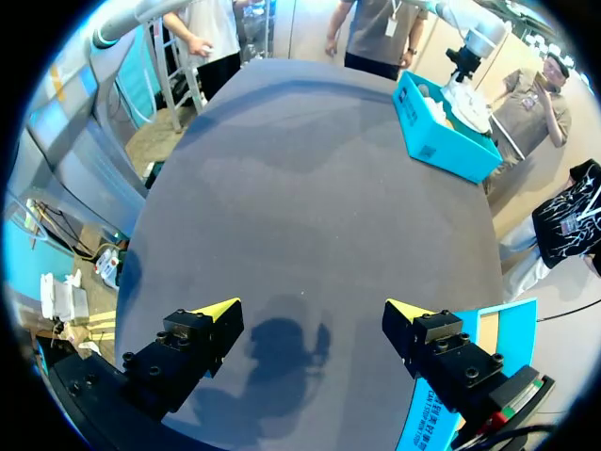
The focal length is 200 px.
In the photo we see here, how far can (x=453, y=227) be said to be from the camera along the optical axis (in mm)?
386

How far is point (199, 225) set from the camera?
354 millimetres

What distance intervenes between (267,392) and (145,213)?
1.461 ft

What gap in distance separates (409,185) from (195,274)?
0.501 metres

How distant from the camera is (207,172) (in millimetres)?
405

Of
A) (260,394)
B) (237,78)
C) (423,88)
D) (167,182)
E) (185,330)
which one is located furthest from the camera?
(237,78)

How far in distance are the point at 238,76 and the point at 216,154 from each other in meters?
0.476

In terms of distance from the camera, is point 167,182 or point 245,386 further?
point 167,182

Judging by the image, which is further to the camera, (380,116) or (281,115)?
(380,116)

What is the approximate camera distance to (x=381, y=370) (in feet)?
0.858

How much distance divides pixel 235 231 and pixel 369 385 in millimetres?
378

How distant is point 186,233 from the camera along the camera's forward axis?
34.6cm

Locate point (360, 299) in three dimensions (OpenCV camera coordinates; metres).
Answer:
(0.102, 0.129, 0.315)

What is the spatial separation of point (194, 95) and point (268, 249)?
5.118ft

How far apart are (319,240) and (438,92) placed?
76.4 centimetres

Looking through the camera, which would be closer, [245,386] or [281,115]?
[245,386]

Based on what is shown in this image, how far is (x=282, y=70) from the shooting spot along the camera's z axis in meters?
0.642

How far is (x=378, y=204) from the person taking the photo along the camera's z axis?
39.4cm

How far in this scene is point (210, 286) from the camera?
0.311 metres

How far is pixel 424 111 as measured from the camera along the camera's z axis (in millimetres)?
381

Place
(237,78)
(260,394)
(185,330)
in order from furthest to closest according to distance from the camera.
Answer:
(237,78), (260,394), (185,330)

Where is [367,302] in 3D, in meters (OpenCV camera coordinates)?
(0.116, 0.135, 0.314)

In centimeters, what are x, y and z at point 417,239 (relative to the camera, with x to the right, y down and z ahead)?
(24.7, 2.9, 36.7)
